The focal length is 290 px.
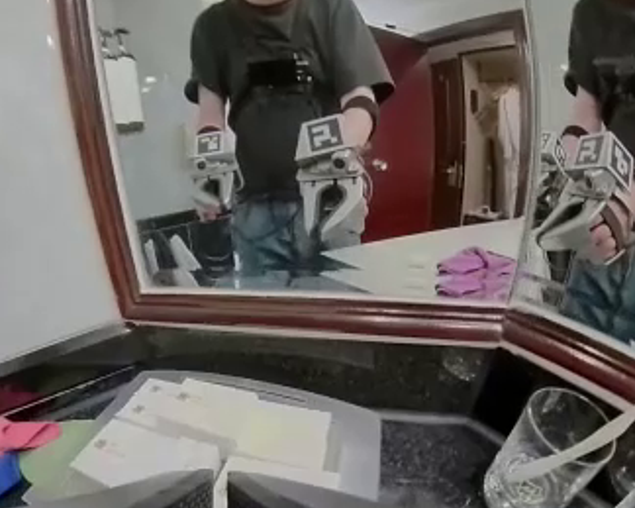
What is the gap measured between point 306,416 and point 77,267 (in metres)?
0.272

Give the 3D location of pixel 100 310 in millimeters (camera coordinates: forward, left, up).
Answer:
(263, 235, -56)

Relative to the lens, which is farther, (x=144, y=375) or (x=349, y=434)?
(x=144, y=375)

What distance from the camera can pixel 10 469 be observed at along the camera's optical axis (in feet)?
0.424

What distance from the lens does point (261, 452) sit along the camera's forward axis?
0.185 metres

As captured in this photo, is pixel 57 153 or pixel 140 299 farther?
pixel 140 299

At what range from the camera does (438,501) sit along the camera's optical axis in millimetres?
201

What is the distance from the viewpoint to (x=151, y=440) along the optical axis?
18.0 centimetres

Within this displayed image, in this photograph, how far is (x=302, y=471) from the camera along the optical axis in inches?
6.85

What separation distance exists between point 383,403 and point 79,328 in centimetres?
34.7

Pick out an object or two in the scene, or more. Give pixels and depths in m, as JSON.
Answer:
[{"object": "tray", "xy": [361, 444], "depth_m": 0.218}, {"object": "thin white packet", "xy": [285, 436], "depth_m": 0.203}]

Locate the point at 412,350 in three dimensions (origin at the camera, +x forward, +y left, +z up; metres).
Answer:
(0.277, -0.092, -0.086)

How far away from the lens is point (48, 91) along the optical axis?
0.193m

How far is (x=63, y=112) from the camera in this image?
0.681 feet

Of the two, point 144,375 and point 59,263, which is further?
point 144,375

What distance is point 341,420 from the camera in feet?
0.773

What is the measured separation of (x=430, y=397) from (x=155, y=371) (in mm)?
302

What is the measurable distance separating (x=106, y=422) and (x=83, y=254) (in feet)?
0.583
